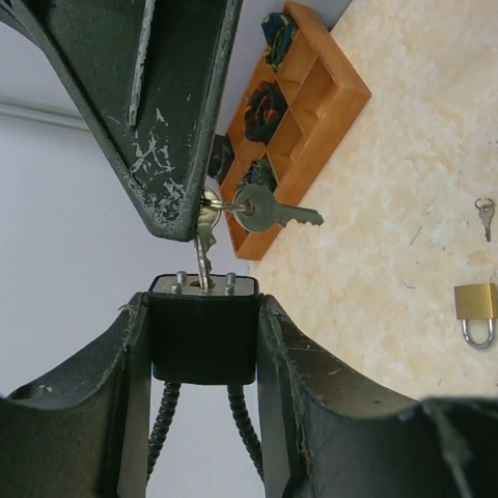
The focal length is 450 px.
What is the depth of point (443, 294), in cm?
44.2
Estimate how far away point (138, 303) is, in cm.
13.3
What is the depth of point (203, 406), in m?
0.725
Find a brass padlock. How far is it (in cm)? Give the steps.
Position in the image: (476, 300)
Edges: (474, 284), (482, 349)
Size in the image = √((482 - 474)² + (349 - 284)²) = 65 px
True size ≈ 5.8 cm
Distance from the camera = focal length × true size / size in the image = 450 × 5.8 / 65 = 40.2 cm
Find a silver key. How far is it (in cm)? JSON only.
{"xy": [263, 213], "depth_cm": 14.8}
